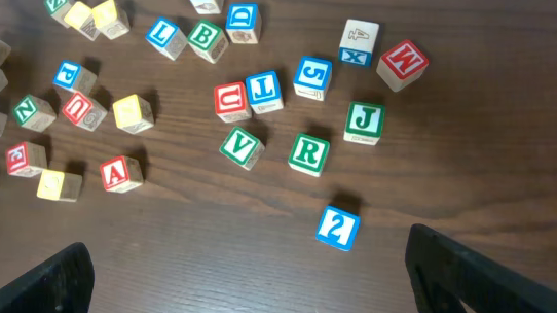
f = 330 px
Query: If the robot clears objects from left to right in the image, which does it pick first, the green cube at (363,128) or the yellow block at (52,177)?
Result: the yellow block
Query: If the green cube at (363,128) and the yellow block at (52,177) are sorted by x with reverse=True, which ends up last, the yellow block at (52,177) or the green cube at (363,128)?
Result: the yellow block
